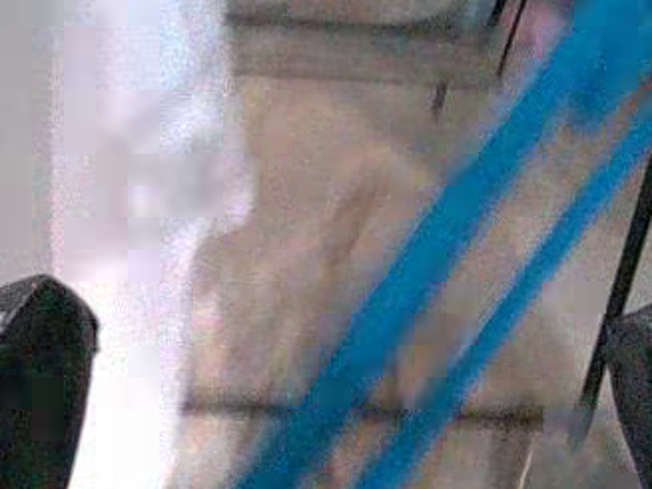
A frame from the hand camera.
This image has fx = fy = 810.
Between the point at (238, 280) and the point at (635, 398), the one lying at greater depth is the point at (238, 280).
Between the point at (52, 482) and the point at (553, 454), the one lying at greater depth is the point at (553, 454).
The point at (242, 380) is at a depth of 35.2 inches.
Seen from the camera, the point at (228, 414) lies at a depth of 33.9 inches.
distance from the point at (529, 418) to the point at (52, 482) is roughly 34.3 inches
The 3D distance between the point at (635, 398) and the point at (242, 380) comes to 32.2 inches.
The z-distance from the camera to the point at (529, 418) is 35.3 inches.
